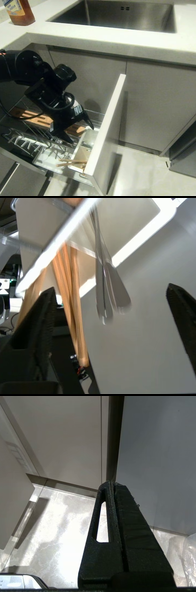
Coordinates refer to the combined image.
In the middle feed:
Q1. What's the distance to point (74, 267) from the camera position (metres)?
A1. 0.22 m, roughly.

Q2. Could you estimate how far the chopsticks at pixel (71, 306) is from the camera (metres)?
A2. It's 0.22 m away.

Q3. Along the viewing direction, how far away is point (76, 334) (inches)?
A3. Somewhere near 8 in.

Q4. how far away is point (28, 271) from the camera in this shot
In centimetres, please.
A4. It's 17 cm away.

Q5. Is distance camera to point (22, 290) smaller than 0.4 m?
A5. Yes.

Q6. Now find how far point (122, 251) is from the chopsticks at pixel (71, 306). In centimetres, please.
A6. Around 9 cm, point to point.

